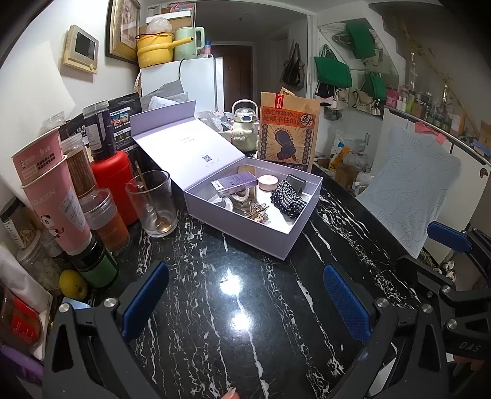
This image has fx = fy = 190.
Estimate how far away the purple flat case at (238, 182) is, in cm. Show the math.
Physical size ≈ 8.9 cm
Edges: (216, 190), (256, 177)
Apparent size = √((256 - 216)² + (190 - 177)²) = 42 px
Distance from the camera = focal length · physical size / apparent size = 190 · 8.9 / 42 = 40.3 cm
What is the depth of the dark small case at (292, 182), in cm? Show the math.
Physical size ≈ 4.9 cm
Edges: (285, 179), (304, 188)
Apparent size = √((304 - 285)² + (188 - 179)²) = 21 px
Distance from the camera = focal length · physical size / apparent size = 190 · 4.9 / 21 = 44.3 cm
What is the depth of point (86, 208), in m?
0.234
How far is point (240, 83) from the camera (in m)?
3.297
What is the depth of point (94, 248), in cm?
21.5
